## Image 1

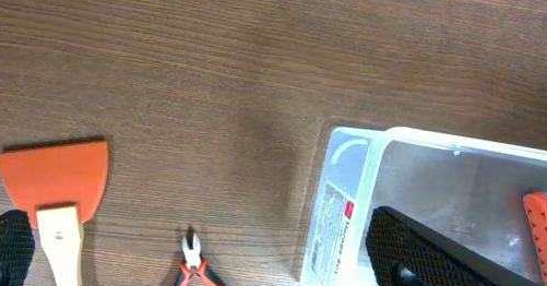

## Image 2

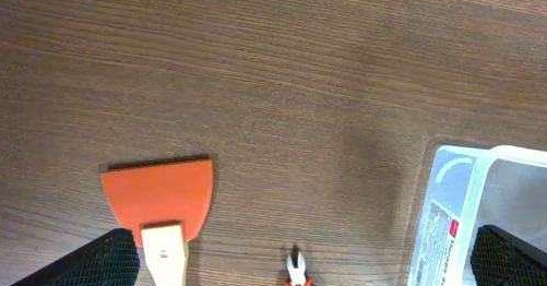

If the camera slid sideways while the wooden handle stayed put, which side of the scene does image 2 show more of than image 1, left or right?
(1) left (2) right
1

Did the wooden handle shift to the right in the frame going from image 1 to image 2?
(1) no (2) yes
2

